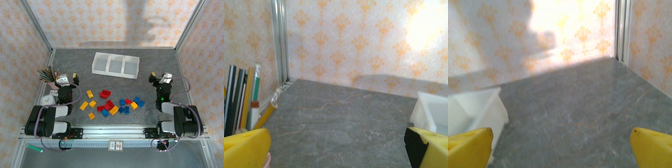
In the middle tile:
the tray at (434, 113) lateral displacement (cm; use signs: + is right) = 25.6
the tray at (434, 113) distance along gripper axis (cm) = 22.1
